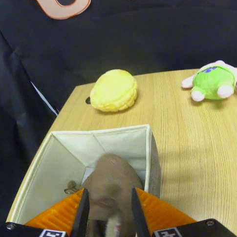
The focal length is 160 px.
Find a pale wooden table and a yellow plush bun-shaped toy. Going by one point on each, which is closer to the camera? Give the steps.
Pale wooden table: pixel (233, 157), depth ~ 28.4 cm
Yellow plush bun-shaped toy: pixel (114, 90), depth ~ 46.4 cm
Comparison: 28.4 < 46.4
Answer: pale wooden table
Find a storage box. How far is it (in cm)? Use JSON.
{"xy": [46, 172], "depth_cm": 26.3}
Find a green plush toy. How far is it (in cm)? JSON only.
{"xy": [213, 81], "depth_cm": 34.6}
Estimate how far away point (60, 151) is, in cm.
30.1
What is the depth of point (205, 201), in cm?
24.7
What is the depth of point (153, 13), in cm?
47.0
